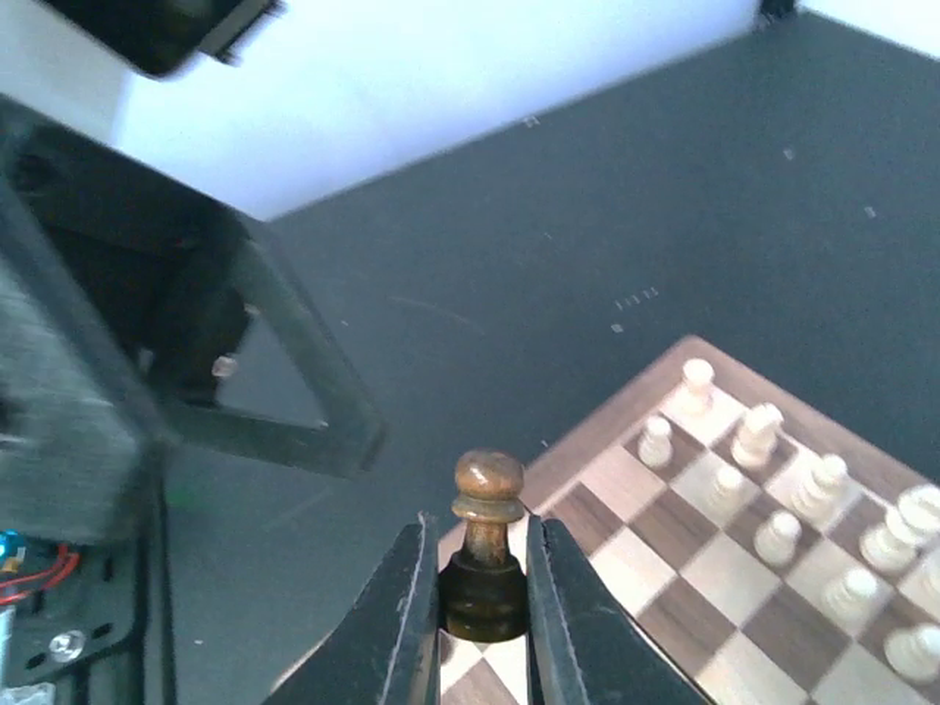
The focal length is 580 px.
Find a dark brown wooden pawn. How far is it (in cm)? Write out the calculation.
Position in the image: (485, 601)
Endpoints: (483, 451), (483, 642)
Apparent size = 642 − 451 = 191 px
Physical size ≈ 2.8 cm
Distance = focal length × physical size / apparent size = 580 × 2.8 / 191 = 8.5 cm
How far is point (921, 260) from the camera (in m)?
0.366
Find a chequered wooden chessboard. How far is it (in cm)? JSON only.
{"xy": [739, 623], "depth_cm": 23.6}
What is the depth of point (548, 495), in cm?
28.7
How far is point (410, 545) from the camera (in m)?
0.080
